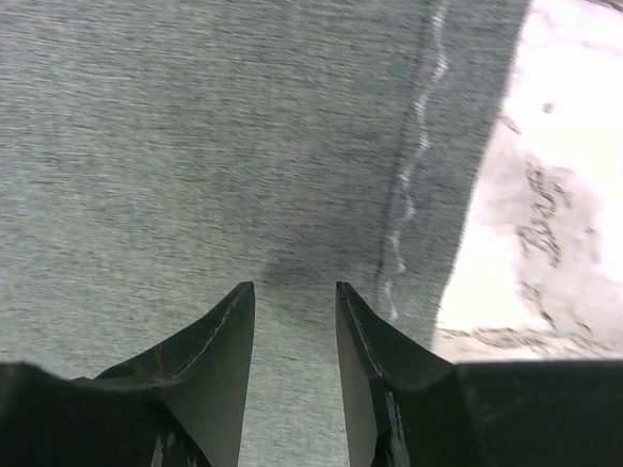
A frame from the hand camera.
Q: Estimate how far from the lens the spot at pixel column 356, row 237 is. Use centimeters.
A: About 15.4 cm from the camera.
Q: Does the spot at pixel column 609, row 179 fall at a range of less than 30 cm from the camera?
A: Yep.
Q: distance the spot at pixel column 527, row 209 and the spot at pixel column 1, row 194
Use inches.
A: Close to 7.7 in.
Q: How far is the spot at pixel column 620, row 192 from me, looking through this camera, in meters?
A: It's 0.135 m away.
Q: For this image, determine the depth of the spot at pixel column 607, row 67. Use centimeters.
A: About 11.7 cm.
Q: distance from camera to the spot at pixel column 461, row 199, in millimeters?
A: Maybe 143 mm.
